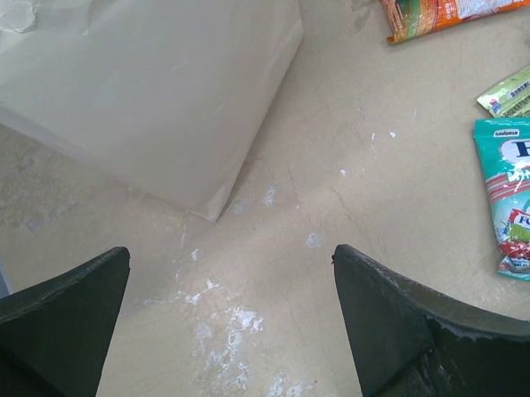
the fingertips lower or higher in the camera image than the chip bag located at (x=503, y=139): Lower.
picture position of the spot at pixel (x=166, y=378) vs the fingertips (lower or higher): Lower.
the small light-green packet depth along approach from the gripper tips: 9.7 inches.
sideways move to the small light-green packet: 11.6 inches to the right.
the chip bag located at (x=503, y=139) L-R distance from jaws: 10.9 inches to the right.
